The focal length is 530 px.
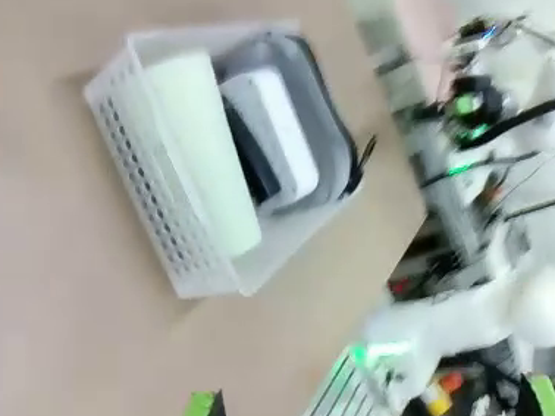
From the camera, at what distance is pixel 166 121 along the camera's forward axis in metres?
0.38

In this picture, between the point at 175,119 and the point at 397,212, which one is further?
the point at 397,212

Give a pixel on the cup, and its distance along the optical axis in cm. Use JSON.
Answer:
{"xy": [203, 147], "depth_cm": 43.5}

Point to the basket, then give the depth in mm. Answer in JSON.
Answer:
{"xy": [144, 158], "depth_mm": 398}

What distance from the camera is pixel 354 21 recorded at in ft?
3.35

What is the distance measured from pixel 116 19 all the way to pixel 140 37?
112 mm

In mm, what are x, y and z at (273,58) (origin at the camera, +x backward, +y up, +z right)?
(-538, 156, -6)

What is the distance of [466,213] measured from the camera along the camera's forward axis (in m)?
1.98

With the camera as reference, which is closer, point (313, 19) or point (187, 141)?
point (187, 141)

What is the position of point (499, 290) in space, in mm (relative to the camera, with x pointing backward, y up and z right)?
(-873, -143, 393)

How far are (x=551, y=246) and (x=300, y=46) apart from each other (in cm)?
343.1

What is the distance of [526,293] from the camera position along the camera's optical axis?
2.687 ft

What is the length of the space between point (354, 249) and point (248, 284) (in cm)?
36.0

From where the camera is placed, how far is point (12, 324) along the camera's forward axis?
305 mm

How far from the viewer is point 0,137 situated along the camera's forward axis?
0.33 meters

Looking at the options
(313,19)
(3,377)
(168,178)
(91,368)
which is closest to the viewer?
(3,377)

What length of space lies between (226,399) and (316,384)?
6.11 inches

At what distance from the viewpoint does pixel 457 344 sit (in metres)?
0.90

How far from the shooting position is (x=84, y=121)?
1.324 ft
